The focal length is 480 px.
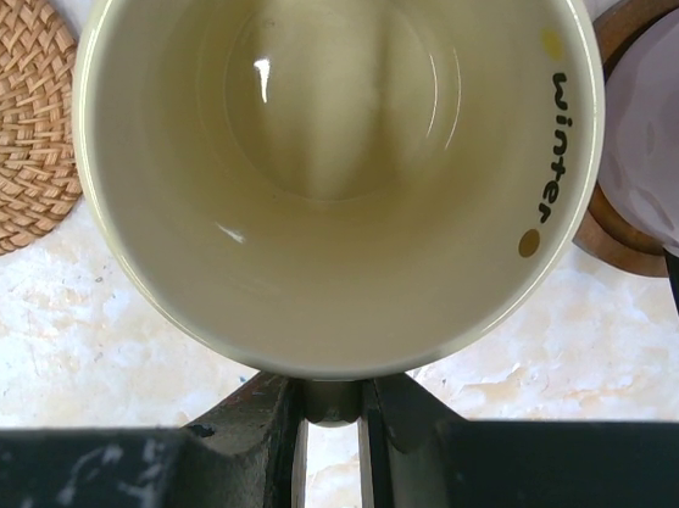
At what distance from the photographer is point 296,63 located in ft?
0.471

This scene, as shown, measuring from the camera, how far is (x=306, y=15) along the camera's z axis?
5.49 inches

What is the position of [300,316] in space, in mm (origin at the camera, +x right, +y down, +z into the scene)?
(-8, 13, 101)

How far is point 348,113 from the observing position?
147 mm

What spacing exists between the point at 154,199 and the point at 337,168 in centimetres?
6.8

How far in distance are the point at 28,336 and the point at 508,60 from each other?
0.646ft

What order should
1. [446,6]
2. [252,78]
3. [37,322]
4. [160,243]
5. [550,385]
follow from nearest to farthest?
[160,243] → [446,6] → [252,78] → [37,322] → [550,385]

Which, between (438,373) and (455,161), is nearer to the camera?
(455,161)

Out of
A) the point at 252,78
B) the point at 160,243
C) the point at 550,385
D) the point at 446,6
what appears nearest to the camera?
the point at 160,243

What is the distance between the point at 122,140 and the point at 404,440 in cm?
6.9

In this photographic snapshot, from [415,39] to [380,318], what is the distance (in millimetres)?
85

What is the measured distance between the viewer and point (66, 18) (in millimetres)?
161

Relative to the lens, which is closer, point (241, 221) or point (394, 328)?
point (394, 328)

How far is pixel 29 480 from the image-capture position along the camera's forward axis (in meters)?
0.031

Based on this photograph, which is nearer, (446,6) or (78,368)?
(446,6)

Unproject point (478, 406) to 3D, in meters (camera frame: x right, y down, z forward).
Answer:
(0.062, 0.068, 0.209)

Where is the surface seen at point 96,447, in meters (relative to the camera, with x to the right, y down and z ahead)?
(-0.017, 0.013, 0.033)

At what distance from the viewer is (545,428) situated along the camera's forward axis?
0.034 m

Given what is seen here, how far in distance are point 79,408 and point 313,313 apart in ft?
0.496

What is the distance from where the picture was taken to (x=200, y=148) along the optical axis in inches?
4.73

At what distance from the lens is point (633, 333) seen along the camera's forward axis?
0.204 meters

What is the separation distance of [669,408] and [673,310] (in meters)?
0.051

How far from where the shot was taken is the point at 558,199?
0.281ft
